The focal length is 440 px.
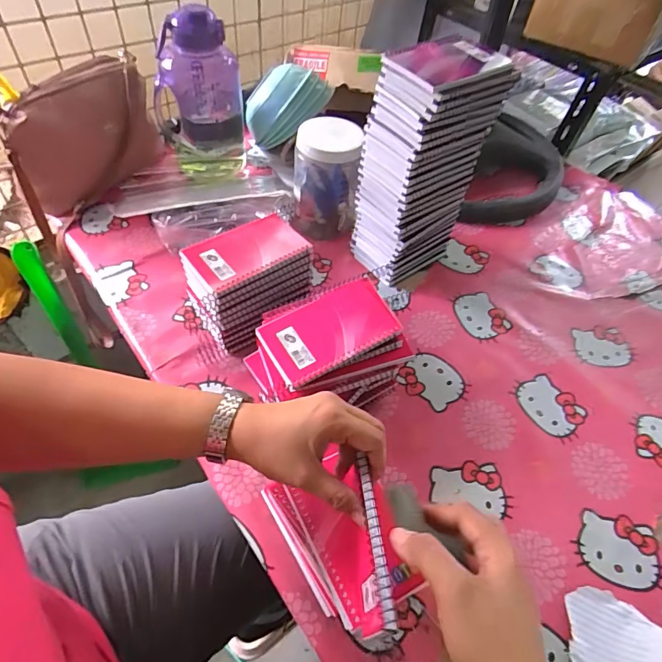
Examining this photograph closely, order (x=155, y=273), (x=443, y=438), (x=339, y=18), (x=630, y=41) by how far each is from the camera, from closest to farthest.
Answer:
(x=443, y=438) → (x=155, y=273) → (x=630, y=41) → (x=339, y=18)

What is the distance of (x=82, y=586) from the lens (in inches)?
15.71

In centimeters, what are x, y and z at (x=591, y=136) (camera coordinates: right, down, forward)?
(66.4, -49.4, 112.4)

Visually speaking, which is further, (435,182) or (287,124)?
(287,124)

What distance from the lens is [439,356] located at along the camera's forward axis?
1.928 ft

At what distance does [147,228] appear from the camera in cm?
69.5

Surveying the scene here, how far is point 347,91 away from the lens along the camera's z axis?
848 millimetres

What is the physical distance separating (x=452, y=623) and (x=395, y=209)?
445mm

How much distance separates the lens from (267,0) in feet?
2.795

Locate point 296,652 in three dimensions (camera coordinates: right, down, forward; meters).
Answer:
(-0.073, 0.685, 0.941)

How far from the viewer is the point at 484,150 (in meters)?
0.827

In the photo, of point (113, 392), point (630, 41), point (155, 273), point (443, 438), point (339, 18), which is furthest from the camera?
point (339, 18)

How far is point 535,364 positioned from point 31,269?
0.836 metres

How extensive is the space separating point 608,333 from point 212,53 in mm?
705

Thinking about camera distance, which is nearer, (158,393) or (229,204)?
(158,393)

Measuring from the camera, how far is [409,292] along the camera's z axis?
0.664 metres

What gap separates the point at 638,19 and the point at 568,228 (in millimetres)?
376

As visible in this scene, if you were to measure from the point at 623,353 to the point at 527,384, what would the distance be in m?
0.165

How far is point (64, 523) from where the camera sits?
45.2 centimetres

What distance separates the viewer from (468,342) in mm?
608

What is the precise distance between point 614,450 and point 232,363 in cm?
47.0

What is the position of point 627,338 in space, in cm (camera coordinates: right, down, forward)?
(42.2, 1.1, 63.0)

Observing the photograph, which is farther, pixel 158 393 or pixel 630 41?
pixel 630 41
